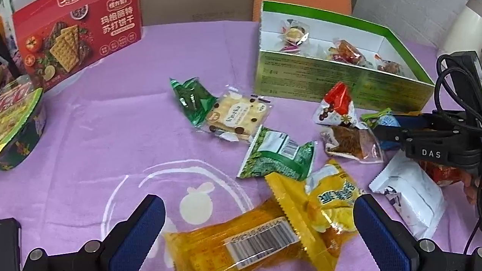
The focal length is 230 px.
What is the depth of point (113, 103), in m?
0.27
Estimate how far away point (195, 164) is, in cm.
23.3
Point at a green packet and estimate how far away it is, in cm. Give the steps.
Position in the image: (195, 100)
Opposite edges: (180, 106), (202, 86)
Apparent size = sqrt((202 - 180)^2 + (106 - 86)^2) = 30 px
Real size: about 3.5 cm
Distance = focal length * real size / apparent size = 230 * 3.5 / 30 = 26.8 cm
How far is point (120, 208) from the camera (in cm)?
18.7
